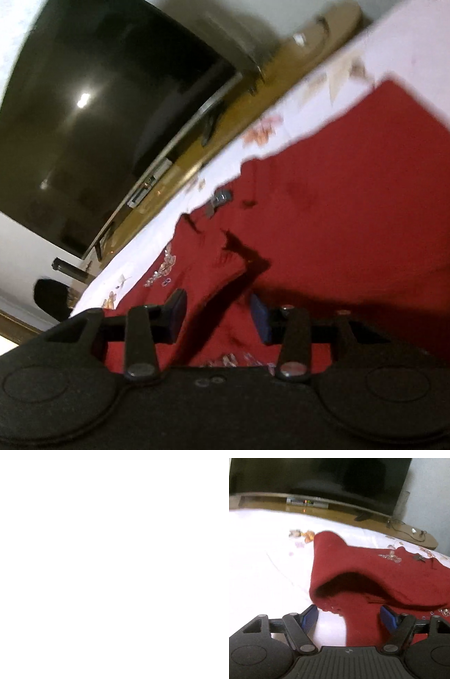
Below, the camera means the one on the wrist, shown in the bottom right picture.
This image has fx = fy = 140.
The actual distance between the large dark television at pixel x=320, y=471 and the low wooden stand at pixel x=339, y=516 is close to 298 mm.
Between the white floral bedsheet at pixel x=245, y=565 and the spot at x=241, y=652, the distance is 173 mm.
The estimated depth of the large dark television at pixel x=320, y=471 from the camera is 660 mm.
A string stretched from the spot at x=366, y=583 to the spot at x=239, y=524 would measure 328 mm.
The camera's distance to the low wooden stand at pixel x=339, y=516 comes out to 760 mm.
